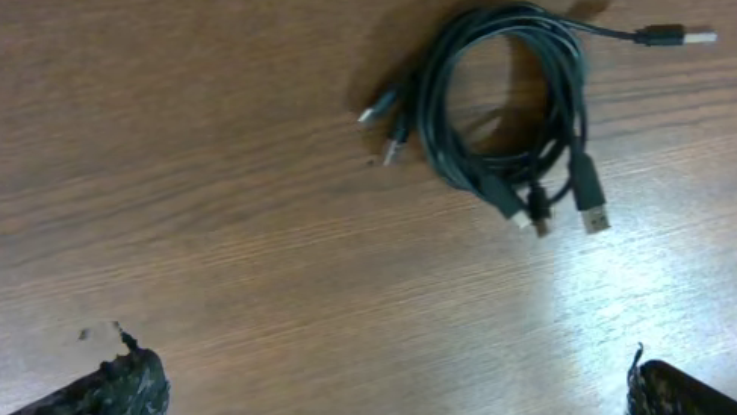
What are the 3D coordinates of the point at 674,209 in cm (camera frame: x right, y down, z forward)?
(19.4, 0.1, 29.5)

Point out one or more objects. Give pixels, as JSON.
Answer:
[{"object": "cables", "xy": [507, 115]}]

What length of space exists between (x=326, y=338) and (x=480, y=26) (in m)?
0.176

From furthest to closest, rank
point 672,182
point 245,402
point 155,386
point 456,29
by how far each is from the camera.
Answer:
point 672,182, point 245,402, point 456,29, point 155,386

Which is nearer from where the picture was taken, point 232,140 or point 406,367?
point 232,140

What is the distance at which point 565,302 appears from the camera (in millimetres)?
295

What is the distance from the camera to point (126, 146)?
8.78 inches

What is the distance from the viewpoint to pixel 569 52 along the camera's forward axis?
9.33 inches

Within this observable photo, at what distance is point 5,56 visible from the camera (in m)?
0.206

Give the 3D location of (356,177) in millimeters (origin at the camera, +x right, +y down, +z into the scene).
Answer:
(-5, -15, 248)

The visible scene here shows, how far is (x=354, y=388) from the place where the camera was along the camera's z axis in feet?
0.911

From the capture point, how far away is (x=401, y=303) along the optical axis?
10.66 inches

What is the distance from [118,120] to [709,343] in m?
0.393

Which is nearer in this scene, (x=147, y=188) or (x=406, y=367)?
(x=147, y=188)

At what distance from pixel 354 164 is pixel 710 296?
268 mm

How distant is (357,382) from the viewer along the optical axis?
277mm

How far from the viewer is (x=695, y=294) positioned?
0.317 metres

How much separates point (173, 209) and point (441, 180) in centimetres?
13.1
